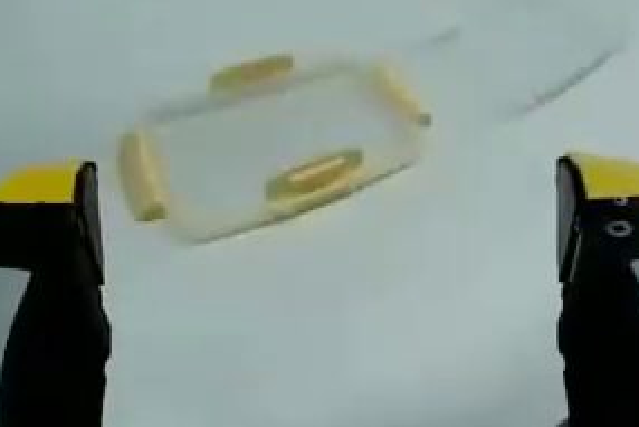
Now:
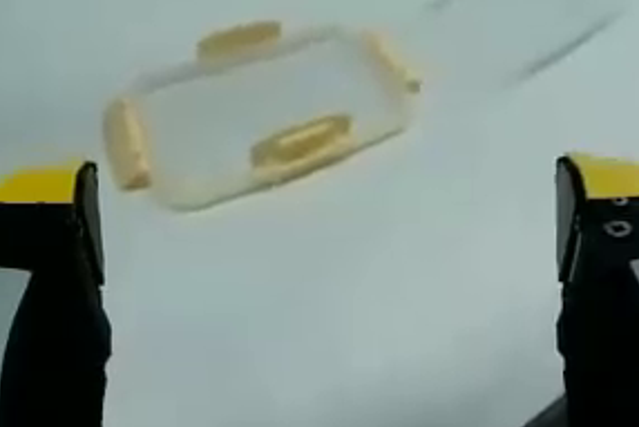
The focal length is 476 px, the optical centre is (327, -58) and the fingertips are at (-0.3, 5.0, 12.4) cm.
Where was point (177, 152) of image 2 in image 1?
[191, 185]
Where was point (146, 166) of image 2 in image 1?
[160, 198]
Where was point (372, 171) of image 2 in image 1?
[382, 205]
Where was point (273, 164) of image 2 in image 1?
[286, 197]
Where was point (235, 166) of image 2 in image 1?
[248, 200]
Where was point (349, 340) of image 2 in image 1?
[358, 368]
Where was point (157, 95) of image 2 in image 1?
[171, 127]
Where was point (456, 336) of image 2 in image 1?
[462, 358]
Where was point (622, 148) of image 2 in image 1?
[624, 151]
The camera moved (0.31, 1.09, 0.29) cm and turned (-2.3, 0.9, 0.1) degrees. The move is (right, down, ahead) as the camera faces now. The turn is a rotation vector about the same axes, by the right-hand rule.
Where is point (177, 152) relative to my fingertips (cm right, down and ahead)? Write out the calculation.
Same point in image 1: (191, 185)
Lens distortion: too large to triangulate
Estimated depth ≈ 25.5 cm
Right of the camera ≈ -9.0 cm
Down from the camera ≈ 12.6 cm
Offset = (right, down, depth) − fingertips = (-9.0, 12.6, 25.5) − (-0.3, 5.0, 12.4) = (-8.7, 7.6, 13.1) cm
Between the fingers? no
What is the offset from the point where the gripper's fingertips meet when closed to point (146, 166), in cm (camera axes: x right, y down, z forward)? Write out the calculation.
Same point in image 1: (160, 198)
Lens distortion: too large to triangulate
Estimated depth ≈ 24.0 cm
Right of the camera ≈ -10.5 cm
Down from the camera ≈ 13.0 cm
Offset = (right, down, depth) − fingertips = (-10.5, 13.0, 24.0) − (-0.3, 5.0, 12.4) = (-10.2, 8.0, 11.6) cm
Between the fingers? no
